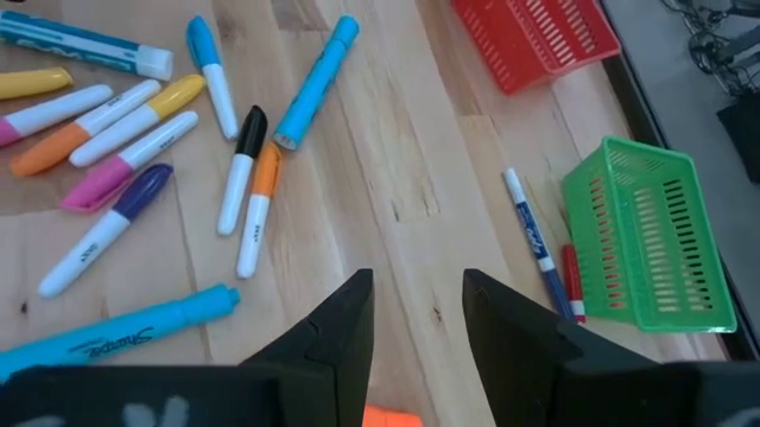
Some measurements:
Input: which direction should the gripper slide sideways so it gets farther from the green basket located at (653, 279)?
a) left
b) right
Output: a) left
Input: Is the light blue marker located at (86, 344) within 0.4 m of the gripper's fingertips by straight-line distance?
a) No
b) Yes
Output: b) Yes
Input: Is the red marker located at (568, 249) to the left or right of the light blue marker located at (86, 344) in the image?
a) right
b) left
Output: a) right
